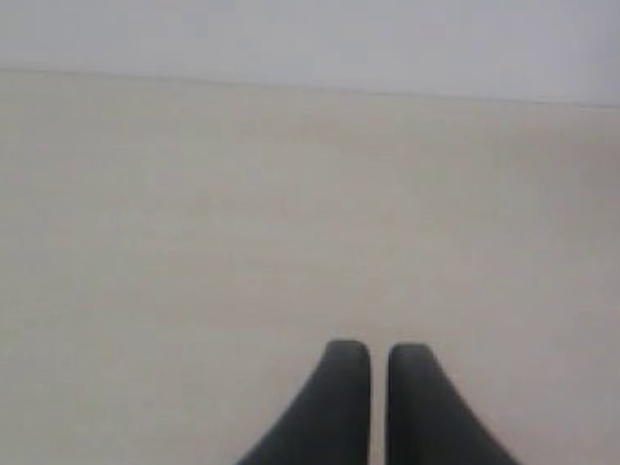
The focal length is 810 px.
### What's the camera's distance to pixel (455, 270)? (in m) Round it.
Pixel (455, 270) sits about 0.48 meters away.

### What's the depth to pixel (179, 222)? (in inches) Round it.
It's 21 inches away.

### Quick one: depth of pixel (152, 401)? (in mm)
It's 391 millimeters away.

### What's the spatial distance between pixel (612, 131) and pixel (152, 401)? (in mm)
431 millimeters

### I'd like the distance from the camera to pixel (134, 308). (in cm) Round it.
45 centimeters.

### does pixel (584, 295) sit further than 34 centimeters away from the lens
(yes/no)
Yes.

